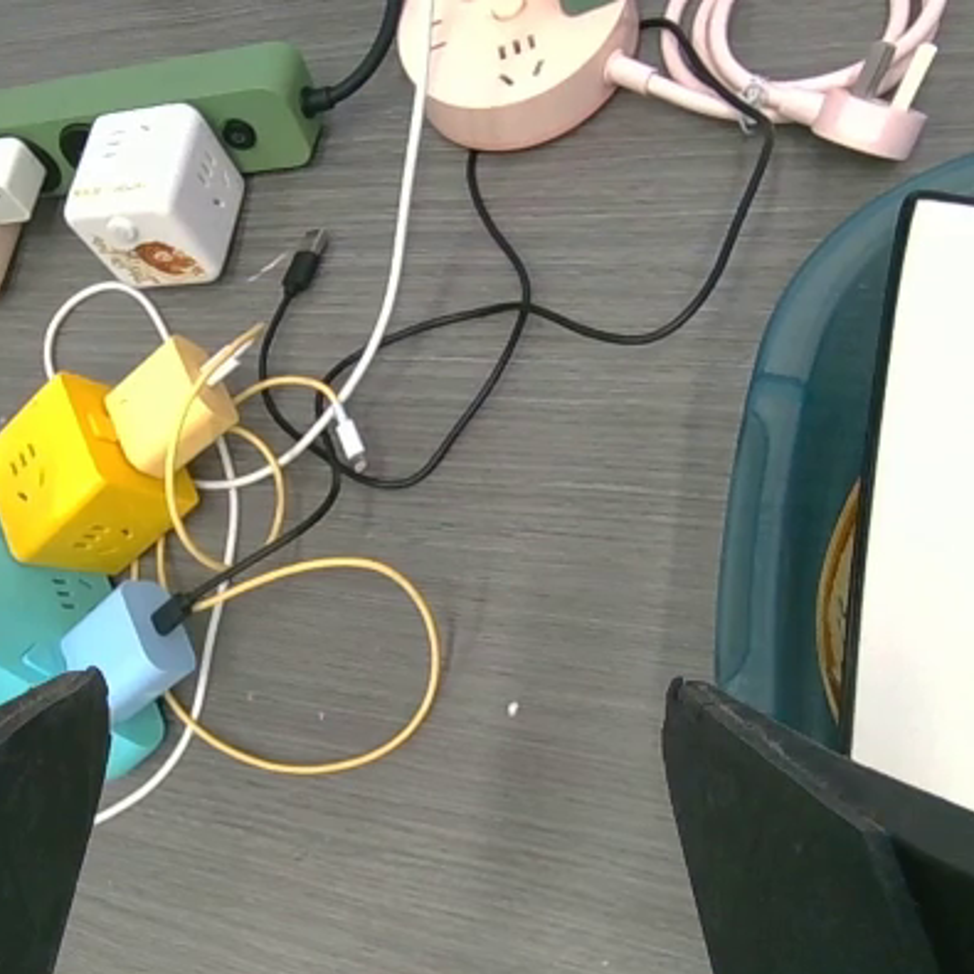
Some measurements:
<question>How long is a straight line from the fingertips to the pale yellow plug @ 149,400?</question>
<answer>27.9 cm</answer>
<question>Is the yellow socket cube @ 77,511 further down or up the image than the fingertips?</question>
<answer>up</answer>
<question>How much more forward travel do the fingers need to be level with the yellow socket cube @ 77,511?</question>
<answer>19.1 cm</answer>
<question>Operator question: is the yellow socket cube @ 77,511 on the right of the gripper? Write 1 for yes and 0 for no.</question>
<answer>0</answer>
